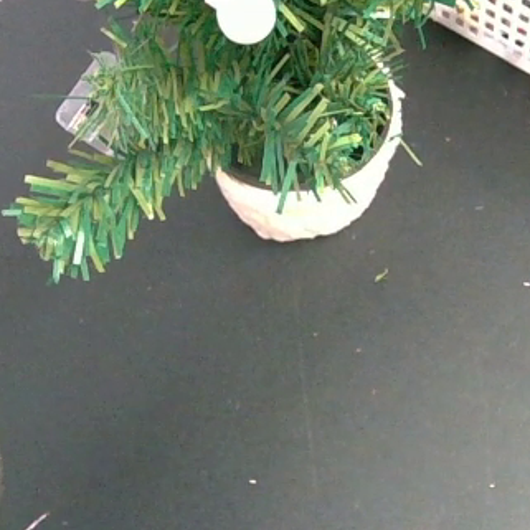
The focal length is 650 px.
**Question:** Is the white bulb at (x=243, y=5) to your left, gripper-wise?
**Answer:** Yes

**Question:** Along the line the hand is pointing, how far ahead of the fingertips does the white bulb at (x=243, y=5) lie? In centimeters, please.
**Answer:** 10.3 centimeters more.

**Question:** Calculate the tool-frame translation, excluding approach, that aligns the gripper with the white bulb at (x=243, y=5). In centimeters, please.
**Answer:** Go 1.7 centimeters to the left and 4.9 centimeters up.

